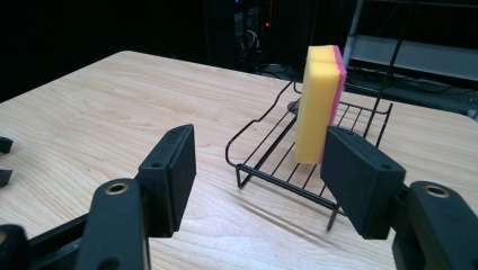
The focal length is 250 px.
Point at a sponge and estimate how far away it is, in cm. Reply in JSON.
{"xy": [324, 75], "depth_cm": 20.8}
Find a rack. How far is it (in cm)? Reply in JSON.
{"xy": [260, 159], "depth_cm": 32.7}
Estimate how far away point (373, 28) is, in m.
1.440
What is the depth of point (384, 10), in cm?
138.1
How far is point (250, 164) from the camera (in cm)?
32.4
